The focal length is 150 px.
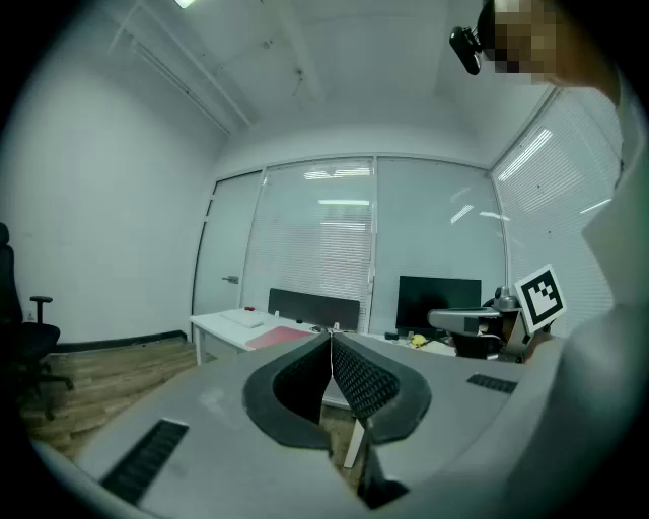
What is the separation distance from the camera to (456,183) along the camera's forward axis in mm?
1076

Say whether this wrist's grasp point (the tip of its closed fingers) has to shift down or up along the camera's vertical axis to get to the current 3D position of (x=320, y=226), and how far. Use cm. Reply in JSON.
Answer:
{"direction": "up", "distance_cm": 34.0}

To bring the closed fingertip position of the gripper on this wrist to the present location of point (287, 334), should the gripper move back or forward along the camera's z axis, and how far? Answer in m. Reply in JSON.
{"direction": "forward", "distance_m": 0.816}

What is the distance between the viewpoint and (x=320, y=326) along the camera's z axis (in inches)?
45.15

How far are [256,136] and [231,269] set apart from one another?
1.918 meters

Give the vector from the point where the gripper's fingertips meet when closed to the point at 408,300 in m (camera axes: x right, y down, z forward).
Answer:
(0.522, 0.220, 0.814)

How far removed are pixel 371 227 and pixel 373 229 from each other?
29 millimetres

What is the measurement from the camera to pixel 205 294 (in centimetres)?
157.4

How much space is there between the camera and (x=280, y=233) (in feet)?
4.634

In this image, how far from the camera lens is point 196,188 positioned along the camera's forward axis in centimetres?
164.9

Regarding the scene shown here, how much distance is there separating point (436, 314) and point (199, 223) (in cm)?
255.3

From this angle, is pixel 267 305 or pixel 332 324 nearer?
pixel 332 324

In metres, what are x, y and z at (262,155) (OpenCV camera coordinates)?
(-0.831, -1.321, 1.651)

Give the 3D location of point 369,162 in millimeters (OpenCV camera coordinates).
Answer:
(408, -935, 1315)

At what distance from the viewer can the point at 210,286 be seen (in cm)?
156.4

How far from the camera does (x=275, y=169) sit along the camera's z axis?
1.571 meters

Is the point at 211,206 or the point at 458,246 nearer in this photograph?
the point at 458,246

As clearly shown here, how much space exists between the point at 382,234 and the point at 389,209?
23.5 cm

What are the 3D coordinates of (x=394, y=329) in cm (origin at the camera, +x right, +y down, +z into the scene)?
(51.1, 53.8, 104.8)

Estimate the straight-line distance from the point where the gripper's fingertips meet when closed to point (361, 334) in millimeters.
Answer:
1141

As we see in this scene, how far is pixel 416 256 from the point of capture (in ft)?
3.595

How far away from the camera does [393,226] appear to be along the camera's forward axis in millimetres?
1172

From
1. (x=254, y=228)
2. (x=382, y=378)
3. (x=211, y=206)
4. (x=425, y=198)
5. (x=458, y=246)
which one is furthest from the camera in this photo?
(x=211, y=206)

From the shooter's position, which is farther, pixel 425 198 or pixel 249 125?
pixel 249 125

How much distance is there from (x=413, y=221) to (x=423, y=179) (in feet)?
1.450

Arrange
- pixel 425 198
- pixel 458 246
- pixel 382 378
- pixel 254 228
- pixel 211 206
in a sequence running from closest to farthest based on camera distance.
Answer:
pixel 382 378
pixel 458 246
pixel 425 198
pixel 254 228
pixel 211 206

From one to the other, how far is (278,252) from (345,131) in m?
1.531
